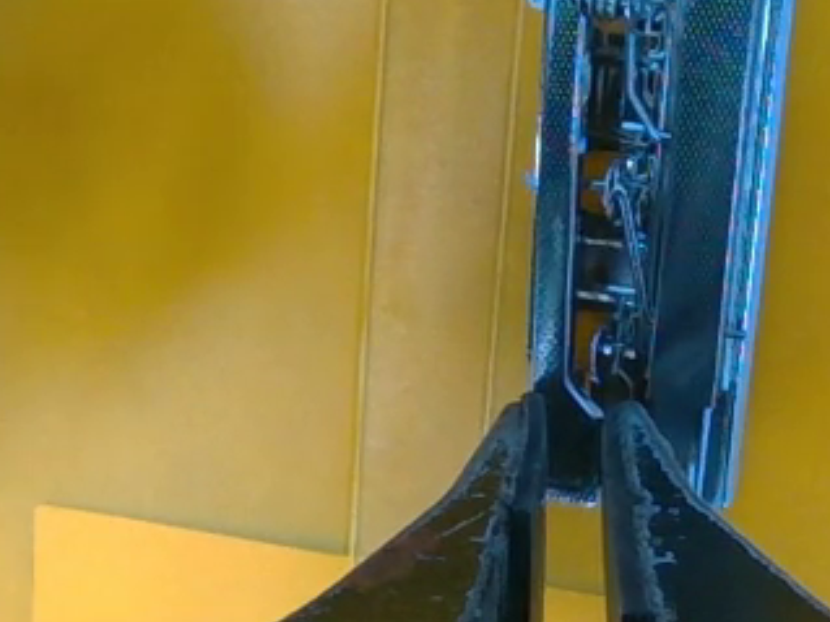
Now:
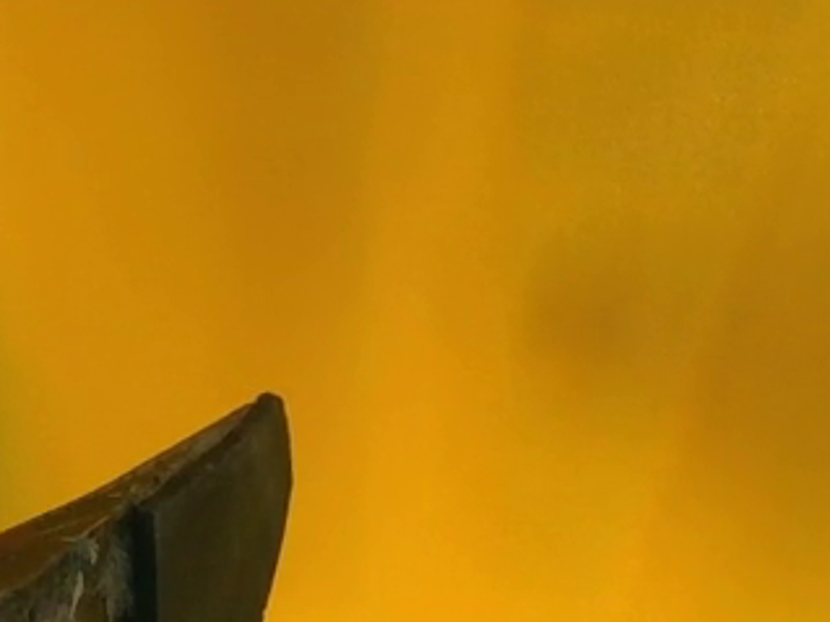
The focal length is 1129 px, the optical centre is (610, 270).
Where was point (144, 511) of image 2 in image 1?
on the gripper
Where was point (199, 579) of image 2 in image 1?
on the gripper
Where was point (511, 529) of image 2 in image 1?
out of view
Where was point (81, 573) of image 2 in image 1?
on the gripper
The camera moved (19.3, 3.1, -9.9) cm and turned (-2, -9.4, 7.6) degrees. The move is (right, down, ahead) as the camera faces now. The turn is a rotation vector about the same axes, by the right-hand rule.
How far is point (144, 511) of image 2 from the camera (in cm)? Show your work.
Same point in image 1: it moves with the camera, so can't triangulate
Estimated depth ≈ 10.2 cm
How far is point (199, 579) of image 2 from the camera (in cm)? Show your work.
Same point in image 1: it moves with the camera, so can't triangulate
Estimated depth ≈ 11.4 cm
